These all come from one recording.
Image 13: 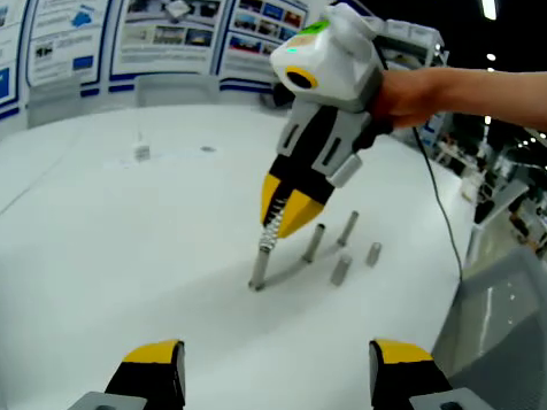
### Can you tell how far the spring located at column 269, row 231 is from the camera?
223 millimetres from the camera.

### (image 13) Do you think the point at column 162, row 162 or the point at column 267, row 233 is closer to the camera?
I'd say the point at column 267, row 233.

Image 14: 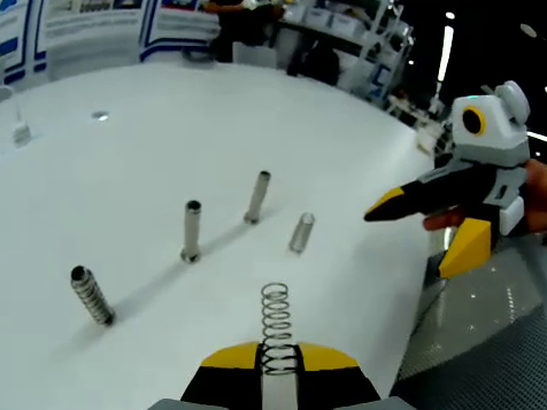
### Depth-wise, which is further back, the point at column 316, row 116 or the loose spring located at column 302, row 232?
The point at column 316, row 116, it's more distant.

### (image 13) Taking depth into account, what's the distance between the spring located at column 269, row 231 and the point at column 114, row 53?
roughly 2111 millimetres

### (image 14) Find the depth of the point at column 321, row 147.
Roughly 483 millimetres from the viewpoint.

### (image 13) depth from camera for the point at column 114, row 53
It's 1354 millimetres away.

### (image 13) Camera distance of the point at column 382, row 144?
Its depth is about 1297 millimetres.

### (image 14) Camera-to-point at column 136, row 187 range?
244 millimetres.

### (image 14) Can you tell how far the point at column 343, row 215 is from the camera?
314 millimetres.

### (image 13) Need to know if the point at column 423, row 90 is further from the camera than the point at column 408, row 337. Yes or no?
no

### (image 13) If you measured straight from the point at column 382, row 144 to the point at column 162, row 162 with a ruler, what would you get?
Roughly 1224 millimetres.

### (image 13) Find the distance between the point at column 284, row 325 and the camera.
I'd say 224 millimetres.

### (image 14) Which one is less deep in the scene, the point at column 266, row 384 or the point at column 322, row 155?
The point at column 266, row 384, by the look of it.

